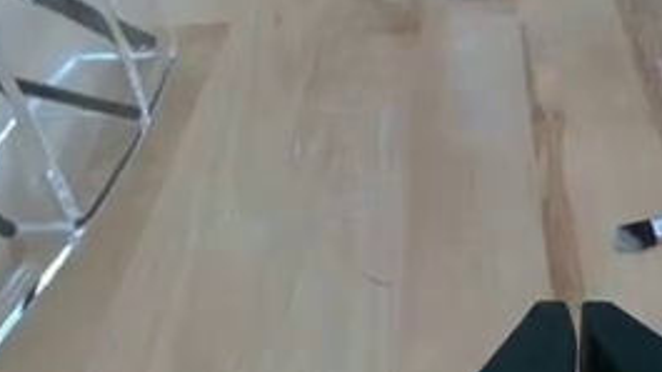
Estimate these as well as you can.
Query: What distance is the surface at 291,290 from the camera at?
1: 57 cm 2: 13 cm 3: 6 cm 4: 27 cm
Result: 4: 27 cm
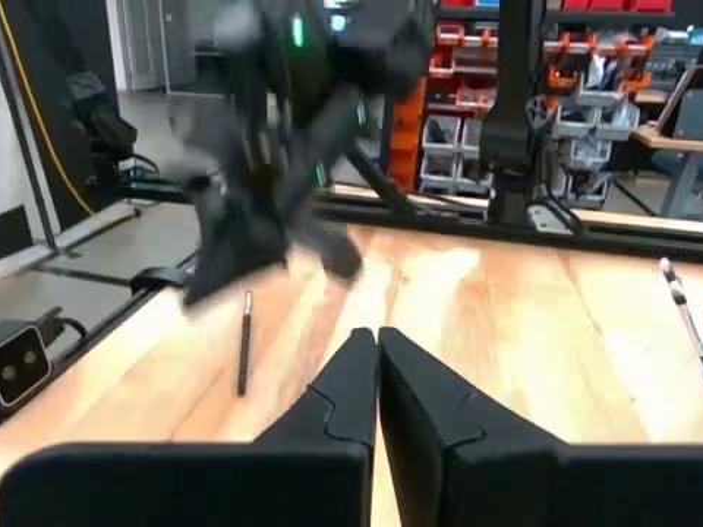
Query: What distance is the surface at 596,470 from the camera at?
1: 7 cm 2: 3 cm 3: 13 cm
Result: 2: 3 cm
